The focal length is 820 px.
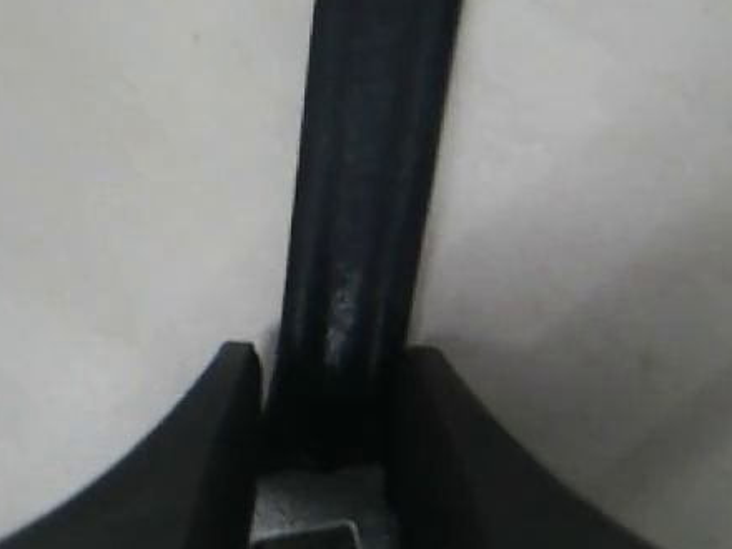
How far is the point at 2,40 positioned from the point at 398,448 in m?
0.09

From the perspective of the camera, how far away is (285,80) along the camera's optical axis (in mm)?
120

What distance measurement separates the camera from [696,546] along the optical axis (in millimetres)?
114

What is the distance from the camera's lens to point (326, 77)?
0.11m

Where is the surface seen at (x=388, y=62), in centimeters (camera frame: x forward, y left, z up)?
(11.2, -0.3, 2.9)

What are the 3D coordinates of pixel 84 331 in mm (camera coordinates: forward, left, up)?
(128, 44, -9)

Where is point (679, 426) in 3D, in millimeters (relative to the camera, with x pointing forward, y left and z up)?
(113, -41, -20)

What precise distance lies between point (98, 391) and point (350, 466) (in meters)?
0.04

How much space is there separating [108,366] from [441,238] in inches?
2.18

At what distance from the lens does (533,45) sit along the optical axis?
112mm

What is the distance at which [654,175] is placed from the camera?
0.365ft

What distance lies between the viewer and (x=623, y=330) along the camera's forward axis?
114mm

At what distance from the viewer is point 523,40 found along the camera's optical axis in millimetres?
113

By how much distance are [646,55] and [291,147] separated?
1.98 inches

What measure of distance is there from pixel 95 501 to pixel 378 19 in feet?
0.23

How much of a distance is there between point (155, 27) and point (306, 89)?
2.7cm

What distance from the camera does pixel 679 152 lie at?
11.1 centimetres

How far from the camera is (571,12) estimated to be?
0.365 feet
